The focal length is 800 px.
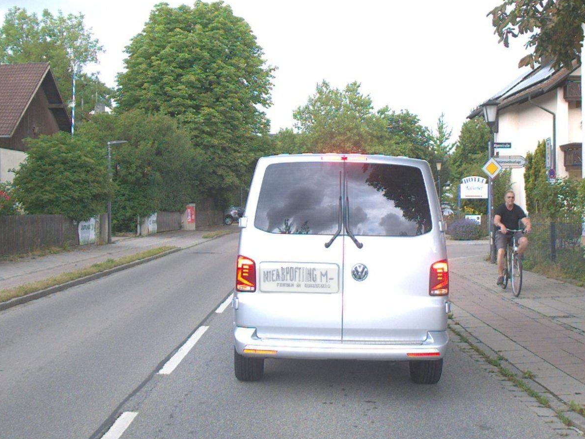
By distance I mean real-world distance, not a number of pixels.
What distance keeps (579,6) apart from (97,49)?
45.2 metres

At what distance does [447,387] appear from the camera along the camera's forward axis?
6331 millimetres

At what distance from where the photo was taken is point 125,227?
38.7 m

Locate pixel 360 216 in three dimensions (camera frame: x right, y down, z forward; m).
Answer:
(0.55, -0.02, 6.40)

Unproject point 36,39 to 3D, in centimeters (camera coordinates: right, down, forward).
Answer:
(-1518, -1013, 4754)

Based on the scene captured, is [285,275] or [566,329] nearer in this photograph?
[285,275]

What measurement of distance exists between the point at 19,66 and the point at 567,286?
125 feet

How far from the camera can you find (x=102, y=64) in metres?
49.5

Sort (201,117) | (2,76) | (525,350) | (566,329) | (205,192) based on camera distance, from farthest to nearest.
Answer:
1. (205,192)
2. (201,117)
3. (2,76)
4. (566,329)
5. (525,350)

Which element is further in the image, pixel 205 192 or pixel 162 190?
pixel 205 192

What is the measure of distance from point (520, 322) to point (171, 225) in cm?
3573

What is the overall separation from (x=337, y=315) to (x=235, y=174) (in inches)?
1791

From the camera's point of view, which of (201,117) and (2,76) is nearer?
(2,76)

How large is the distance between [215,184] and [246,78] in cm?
768

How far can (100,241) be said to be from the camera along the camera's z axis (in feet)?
97.2

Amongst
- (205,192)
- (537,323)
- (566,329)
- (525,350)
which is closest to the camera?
(525,350)

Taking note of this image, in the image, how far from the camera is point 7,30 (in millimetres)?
47866

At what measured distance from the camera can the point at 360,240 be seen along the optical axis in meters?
6.37

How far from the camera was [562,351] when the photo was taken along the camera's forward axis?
846 centimetres

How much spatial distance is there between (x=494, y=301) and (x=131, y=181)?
27.0m

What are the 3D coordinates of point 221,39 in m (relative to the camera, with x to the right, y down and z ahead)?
(-4.65, -11.28, 52.46)

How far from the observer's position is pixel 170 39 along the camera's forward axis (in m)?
51.9

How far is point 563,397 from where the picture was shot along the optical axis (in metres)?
6.44
